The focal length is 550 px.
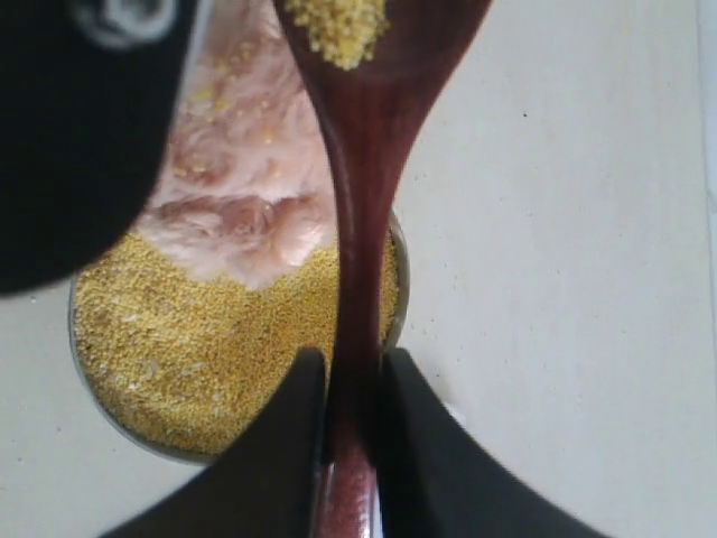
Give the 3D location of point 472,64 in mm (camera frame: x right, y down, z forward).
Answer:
(74, -114, 351)

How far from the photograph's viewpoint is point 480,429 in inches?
15.92

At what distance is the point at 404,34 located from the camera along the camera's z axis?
9.5 centimetres

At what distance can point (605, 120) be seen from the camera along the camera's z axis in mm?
411

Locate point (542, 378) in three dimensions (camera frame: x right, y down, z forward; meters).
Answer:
(0.143, 0.102, 0.425)

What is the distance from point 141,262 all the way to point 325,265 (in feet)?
0.270

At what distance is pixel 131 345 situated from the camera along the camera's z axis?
227mm

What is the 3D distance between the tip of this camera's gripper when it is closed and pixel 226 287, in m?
0.143

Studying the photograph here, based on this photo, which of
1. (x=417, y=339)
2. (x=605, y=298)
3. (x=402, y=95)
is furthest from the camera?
(x=605, y=298)

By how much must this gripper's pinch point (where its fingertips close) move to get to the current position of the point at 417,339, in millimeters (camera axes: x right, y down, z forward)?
(41, 31, 246)

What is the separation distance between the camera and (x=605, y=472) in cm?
47.9

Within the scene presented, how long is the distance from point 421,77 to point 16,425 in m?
0.269

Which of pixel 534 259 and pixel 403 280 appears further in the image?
pixel 534 259

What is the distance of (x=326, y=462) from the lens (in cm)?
10.3

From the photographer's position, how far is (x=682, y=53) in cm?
43.7

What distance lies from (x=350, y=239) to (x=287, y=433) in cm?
3.5

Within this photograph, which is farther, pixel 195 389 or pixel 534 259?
pixel 534 259

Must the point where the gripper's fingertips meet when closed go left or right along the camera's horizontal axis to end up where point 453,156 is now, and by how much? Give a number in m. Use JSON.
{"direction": "right", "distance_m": 0.063}

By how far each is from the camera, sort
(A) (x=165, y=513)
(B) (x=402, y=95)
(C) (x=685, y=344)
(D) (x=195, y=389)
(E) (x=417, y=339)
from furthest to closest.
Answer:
(C) (x=685, y=344), (E) (x=417, y=339), (D) (x=195, y=389), (B) (x=402, y=95), (A) (x=165, y=513)

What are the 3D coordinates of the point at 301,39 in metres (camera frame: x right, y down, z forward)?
(-0.009, -0.035, 0.094)

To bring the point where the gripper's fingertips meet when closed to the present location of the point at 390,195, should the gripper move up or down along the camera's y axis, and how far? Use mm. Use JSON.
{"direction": "up", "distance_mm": 41}

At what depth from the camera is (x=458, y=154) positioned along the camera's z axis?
1.173 feet

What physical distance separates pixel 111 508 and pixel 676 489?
1.660 feet

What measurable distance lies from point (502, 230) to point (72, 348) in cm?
27.7

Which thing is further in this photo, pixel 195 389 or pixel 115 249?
pixel 195 389

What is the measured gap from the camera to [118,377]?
0.224m

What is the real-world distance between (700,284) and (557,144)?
0.721ft
